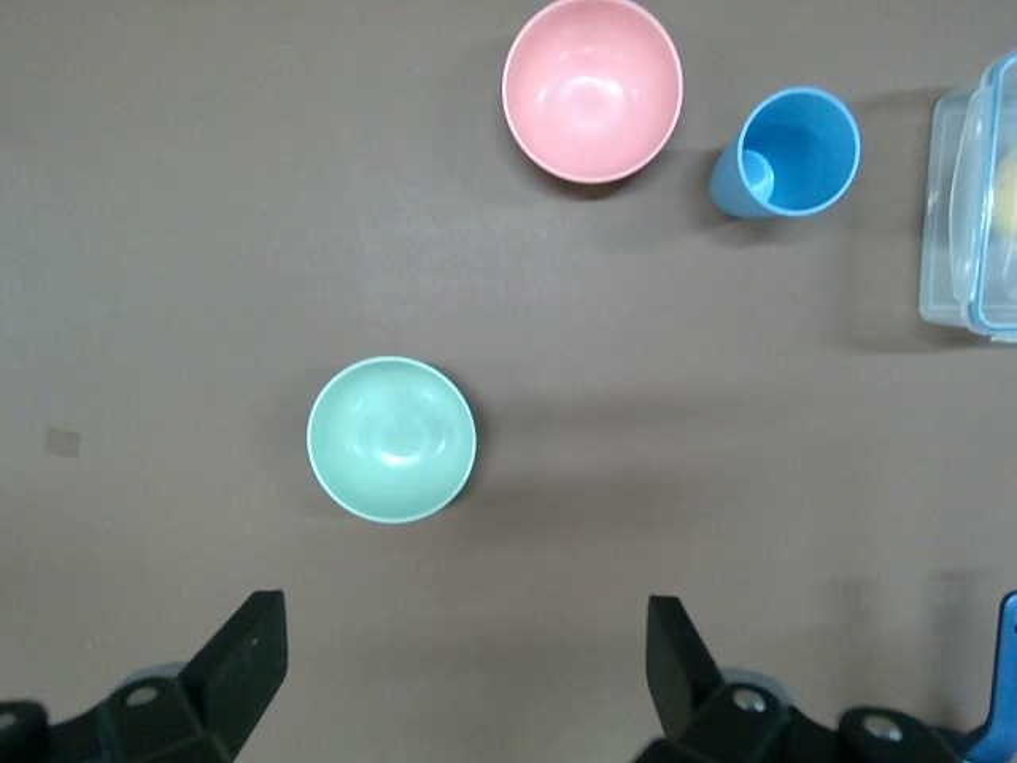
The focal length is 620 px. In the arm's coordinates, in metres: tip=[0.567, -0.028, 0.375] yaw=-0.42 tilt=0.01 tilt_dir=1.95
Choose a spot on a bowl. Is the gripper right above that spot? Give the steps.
Bowl: at (390, 425)
Where the gripper would land: (500, 405)
Gap right in the picture ~ -0.096 m
Gap up in the picture ~ -0.015 m
Picture right, in the arm's axes = (cos(yaw), sin(yaw)) = (cos(-0.42), sin(-0.42)) = (0.913, -0.408)
Picture up, in the arm's axes = (-sin(yaw), cos(yaw)) = (0.408, 0.913)
Move = gap right * picture right + gap up * picture up = -0.096 * (0.913, -0.408) + (-0.015) * (0.408, 0.913) = (-0.094, 0.025) m
Target = tip + move = (0.567, -0.028) + (-0.094, 0.025) = (0.473, -0.003) m
Distance to move = sqrt((-0.094)**2 + 0.025**2) = 0.097 m
Lined up (within 0.02 m)? 0.097 >= 0.02, so no
